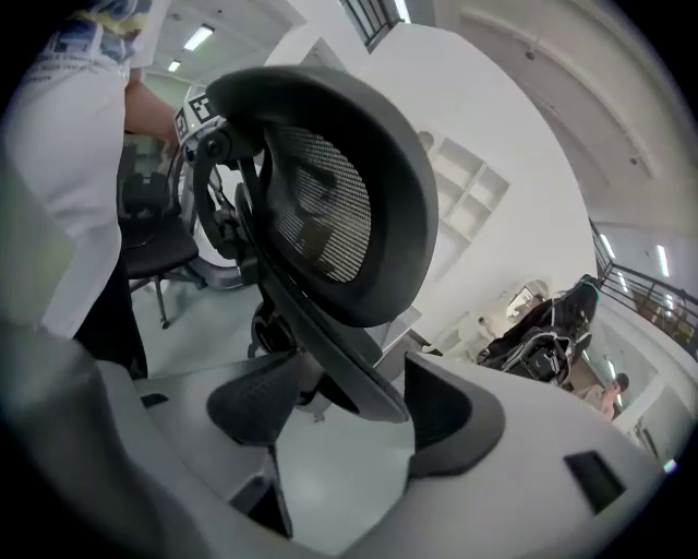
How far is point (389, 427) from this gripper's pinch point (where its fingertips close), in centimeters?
132.8

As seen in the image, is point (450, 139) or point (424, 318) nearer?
point (450, 139)

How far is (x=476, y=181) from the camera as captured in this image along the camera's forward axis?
3.531 ft

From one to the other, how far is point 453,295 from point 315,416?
164.1 centimetres

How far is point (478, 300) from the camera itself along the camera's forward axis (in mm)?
1509

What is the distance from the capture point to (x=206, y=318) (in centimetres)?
88.7

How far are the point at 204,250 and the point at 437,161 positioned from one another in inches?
84.22

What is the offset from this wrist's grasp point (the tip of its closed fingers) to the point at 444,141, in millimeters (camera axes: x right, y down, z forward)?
(847, -1262, 988)

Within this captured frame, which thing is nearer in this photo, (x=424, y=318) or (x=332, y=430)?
(x=332, y=430)

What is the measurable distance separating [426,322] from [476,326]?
58.2 centimetres

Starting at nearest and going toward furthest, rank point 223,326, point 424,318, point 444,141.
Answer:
point 223,326, point 444,141, point 424,318

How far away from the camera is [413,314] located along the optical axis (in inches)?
52.16

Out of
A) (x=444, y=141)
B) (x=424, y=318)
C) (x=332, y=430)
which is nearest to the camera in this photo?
(x=332, y=430)

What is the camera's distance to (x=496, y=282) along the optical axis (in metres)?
1.378

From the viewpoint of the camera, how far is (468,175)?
1228 mm

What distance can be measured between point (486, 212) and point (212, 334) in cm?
232.5

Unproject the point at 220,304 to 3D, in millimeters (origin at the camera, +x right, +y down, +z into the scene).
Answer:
(-936, 192, 1014)

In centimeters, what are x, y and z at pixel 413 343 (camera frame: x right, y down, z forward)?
(79.8, 81.7, 189.6)

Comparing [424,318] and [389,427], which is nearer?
[389,427]

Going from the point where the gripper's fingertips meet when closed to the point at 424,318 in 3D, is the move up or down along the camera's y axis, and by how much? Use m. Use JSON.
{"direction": "down", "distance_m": 0.425}

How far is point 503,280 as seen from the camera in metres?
1.350

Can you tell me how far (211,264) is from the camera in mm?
980

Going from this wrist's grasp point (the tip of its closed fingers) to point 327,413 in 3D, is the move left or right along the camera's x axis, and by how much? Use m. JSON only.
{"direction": "left", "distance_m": 0.129}

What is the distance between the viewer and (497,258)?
1289mm

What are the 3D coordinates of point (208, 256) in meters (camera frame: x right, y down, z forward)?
(-0.989, -0.152, 0.947)

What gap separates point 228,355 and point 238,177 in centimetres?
104.3

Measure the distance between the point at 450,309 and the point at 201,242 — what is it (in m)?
2.350
